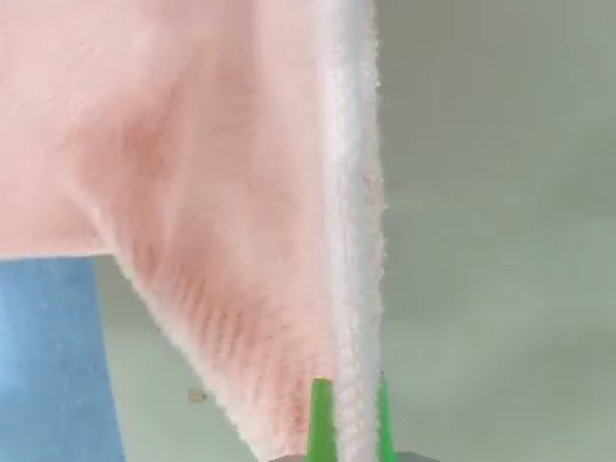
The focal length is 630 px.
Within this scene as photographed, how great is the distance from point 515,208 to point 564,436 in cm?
20.1

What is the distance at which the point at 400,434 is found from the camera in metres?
0.53

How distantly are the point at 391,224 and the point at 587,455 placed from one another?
0.26m

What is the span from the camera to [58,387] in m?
1.86

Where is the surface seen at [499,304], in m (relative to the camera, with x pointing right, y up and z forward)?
(0.149, -0.057, 0.475)

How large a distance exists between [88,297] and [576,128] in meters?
1.56

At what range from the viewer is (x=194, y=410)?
0.59 m

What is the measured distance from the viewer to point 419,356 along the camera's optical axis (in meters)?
0.51

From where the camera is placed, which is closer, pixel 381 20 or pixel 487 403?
pixel 381 20

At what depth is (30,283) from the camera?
1.80m

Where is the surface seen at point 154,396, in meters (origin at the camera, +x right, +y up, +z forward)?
(-0.154, -0.163, 0.603)

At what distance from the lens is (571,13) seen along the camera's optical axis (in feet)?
1.34

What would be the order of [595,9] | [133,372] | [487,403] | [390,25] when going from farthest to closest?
1. [133,372]
2. [487,403]
3. [390,25]
4. [595,9]

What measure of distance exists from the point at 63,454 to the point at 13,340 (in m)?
0.41

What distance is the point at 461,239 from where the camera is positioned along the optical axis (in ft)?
1.55

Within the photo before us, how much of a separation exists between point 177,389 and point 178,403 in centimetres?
1.6

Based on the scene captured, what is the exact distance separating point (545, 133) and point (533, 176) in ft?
0.11

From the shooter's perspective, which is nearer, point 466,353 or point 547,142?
point 547,142

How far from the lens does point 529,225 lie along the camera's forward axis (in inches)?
17.89

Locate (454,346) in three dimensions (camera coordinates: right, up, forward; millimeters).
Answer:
(118, -93, 495)

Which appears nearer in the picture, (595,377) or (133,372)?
(595,377)

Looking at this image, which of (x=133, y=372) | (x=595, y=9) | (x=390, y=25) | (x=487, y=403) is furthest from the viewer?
(x=133, y=372)

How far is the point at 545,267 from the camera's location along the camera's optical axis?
45.8cm
